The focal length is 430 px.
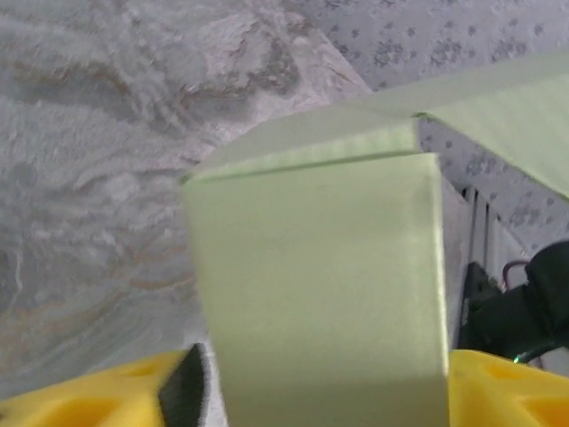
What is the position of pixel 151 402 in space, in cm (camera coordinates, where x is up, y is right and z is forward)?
(-3.0, -2.1, 7.1)

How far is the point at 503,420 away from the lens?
0.06m

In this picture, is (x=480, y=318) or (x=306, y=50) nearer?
(x=480, y=318)

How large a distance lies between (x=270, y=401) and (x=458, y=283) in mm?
453

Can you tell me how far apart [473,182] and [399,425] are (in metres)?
0.69

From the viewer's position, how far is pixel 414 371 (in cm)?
7.4

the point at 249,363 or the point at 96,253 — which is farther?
the point at 96,253

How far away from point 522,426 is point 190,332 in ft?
0.67

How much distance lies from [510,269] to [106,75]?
0.56 metres

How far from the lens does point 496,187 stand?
684 mm

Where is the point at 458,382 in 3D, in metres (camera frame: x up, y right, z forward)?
(-0.033, 0.034, 0.082)

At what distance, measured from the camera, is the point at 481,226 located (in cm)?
62.5

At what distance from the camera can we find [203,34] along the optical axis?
40.6 cm

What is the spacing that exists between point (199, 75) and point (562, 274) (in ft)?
1.18

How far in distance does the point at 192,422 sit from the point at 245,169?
0.06 meters

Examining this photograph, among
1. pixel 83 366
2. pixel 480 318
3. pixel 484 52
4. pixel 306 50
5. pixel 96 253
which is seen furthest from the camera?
pixel 484 52

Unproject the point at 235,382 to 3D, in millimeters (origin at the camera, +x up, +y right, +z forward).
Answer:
(-31, -9, 79)

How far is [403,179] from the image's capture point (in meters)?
0.07

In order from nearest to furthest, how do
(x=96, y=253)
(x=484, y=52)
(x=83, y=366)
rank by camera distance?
(x=83, y=366) → (x=96, y=253) → (x=484, y=52)

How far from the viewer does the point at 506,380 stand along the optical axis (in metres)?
0.07

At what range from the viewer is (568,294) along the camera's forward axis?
0.35 metres

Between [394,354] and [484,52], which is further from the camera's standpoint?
[484,52]

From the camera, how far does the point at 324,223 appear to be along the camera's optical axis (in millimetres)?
68
